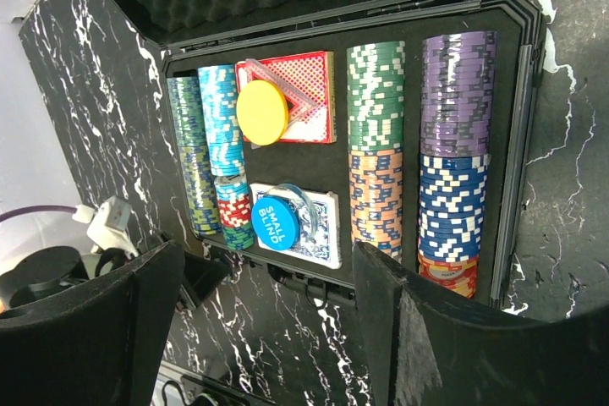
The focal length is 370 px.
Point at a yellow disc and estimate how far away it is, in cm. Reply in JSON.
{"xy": [262, 110], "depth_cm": 28.4}
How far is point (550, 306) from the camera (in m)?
0.270
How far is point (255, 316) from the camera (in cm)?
51.0
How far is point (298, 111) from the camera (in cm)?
27.6
